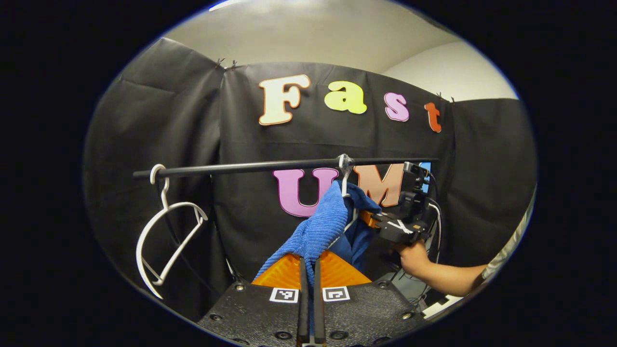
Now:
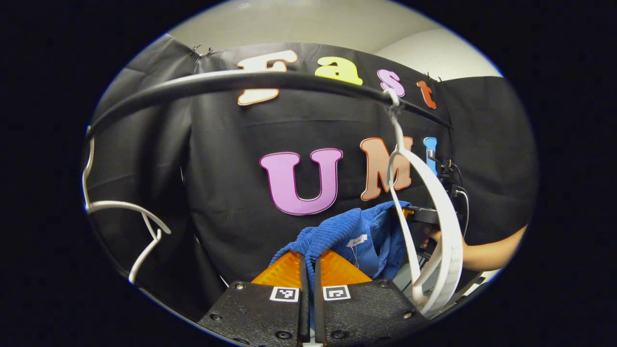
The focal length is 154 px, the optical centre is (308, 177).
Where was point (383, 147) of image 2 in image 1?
[375, 170]
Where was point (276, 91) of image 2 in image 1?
[290, 116]
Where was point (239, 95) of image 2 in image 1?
[260, 115]
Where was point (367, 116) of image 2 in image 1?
[365, 142]
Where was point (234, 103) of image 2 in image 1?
[256, 122]
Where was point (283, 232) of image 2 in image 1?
[285, 228]
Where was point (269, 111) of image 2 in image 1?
[283, 132]
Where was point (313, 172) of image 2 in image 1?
[313, 185]
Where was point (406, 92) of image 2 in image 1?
[410, 116]
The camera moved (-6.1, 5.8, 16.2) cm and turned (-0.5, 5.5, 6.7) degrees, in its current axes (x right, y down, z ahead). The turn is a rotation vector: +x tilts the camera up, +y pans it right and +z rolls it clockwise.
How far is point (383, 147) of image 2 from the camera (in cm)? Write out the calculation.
In image 1: (375, 170)
Lens distortion: too large to triangulate
Estimated depth ≈ 62.0 cm
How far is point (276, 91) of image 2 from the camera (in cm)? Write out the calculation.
In image 1: (290, 116)
Lens distortion: too large to triangulate
Estimated depth ≈ 49.9 cm
